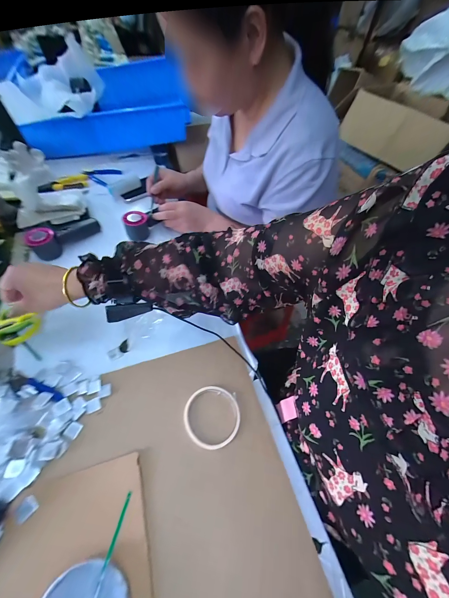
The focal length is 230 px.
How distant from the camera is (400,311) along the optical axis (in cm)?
17.3

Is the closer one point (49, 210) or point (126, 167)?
point (49, 210)

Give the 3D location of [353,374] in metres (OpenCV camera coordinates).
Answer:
(0.105, 0.061, 0.188)

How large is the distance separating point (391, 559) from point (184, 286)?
331mm

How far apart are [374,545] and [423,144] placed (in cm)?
154.7

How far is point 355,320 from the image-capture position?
0.210 m

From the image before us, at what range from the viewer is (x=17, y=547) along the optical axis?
0.285 meters

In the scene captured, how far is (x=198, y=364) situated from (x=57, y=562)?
11.45 inches

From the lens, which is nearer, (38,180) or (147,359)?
(147,359)

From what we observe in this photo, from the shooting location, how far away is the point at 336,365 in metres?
0.215

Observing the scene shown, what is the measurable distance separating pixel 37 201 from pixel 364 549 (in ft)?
2.655

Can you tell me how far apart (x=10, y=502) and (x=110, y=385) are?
17.2cm

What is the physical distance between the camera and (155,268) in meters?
0.339

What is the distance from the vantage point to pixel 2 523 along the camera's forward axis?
0.966 ft

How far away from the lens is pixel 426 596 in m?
0.155

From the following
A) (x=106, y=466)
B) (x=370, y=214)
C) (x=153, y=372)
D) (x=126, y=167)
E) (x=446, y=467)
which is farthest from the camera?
(x=126, y=167)

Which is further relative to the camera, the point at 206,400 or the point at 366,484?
the point at 206,400

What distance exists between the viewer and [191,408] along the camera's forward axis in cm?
38.0

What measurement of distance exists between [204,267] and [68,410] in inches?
12.25

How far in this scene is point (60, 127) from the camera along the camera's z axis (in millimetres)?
686

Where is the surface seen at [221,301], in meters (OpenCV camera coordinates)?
(-0.004, 0.004, 0.343)

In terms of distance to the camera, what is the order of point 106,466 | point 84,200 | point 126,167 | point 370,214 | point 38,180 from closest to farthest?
point 370,214 → point 106,466 → point 38,180 → point 84,200 → point 126,167

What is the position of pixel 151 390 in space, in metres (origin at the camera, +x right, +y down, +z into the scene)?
(-0.129, 0.162, 0.412)
